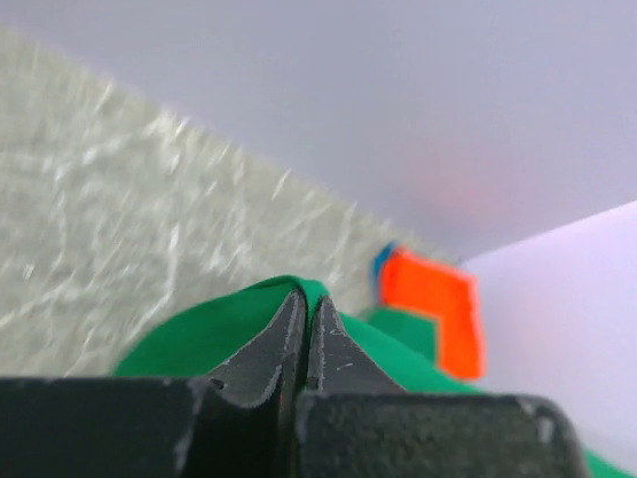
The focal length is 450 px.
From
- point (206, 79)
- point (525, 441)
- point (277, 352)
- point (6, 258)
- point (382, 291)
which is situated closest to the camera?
point (525, 441)

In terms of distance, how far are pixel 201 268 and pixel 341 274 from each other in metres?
0.26

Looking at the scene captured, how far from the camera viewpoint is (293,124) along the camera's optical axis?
2.130 feet

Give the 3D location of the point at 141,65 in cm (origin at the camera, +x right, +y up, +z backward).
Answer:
(-21.9, 21.5, -56.5)

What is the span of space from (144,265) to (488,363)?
2.297 ft

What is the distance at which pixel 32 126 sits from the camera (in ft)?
1.65

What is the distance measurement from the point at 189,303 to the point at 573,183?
25.23 inches

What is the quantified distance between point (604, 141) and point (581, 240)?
25.3cm

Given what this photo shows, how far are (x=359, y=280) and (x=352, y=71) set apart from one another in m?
0.35

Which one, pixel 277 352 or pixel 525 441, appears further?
pixel 277 352

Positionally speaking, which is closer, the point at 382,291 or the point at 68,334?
the point at 68,334

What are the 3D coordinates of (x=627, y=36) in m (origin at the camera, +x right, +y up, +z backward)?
(0.343, 0.226, -0.489)

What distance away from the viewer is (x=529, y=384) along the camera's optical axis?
820 millimetres

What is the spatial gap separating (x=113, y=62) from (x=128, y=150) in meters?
0.11

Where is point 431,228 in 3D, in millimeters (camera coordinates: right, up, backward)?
(228, 21, -902)

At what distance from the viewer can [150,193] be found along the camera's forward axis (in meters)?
0.57

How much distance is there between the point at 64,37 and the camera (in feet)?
1.75

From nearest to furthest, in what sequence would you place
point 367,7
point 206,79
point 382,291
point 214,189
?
point 367,7
point 206,79
point 214,189
point 382,291

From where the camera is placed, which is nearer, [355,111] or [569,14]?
[569,14]

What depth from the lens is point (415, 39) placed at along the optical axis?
0.51 meters

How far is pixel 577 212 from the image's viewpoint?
822mm

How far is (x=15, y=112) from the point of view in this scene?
0.50 metres

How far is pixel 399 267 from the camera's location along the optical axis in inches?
30.80
